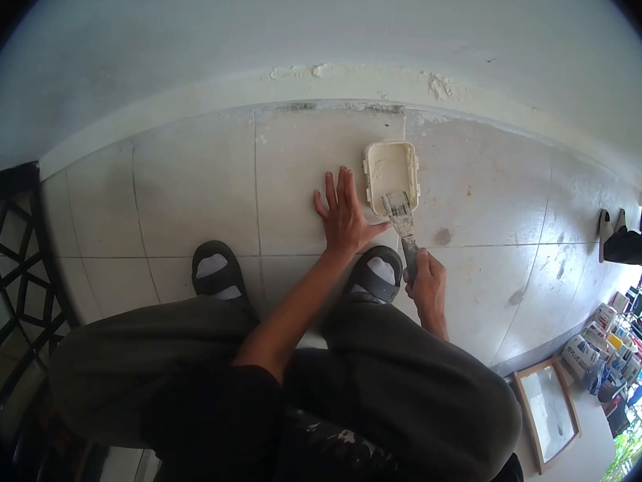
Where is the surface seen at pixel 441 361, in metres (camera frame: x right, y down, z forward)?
(0.127, 0.126, 0.214)

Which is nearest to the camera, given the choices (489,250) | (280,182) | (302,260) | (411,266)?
(411,266)

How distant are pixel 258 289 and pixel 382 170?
36.7 cm

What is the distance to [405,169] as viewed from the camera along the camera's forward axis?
452mm

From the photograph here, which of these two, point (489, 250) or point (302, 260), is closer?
point (302, 260)

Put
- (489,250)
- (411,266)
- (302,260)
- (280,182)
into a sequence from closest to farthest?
(411,266) < (280,182) < (302,260) < (489,250)

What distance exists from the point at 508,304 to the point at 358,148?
774 mm

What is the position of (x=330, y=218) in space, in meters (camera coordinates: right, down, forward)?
(0.018, -0.043, 0.463)

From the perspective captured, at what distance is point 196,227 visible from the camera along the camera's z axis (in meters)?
0.49

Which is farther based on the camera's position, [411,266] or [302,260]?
[302,260]

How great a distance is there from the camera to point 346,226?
455 mm

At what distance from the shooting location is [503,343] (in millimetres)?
765

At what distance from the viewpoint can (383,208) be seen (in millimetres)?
461

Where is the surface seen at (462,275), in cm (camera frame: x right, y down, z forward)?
(40.3, 9.7, 61.7)

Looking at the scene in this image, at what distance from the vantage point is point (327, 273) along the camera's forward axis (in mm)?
426

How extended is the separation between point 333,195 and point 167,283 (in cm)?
45.3

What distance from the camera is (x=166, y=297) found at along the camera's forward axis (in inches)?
21.11

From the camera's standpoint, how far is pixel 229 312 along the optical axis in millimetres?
389

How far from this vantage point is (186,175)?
1.464ft

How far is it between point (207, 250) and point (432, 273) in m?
0.43

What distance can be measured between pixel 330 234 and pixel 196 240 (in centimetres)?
29.5

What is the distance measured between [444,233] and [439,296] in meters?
0.28
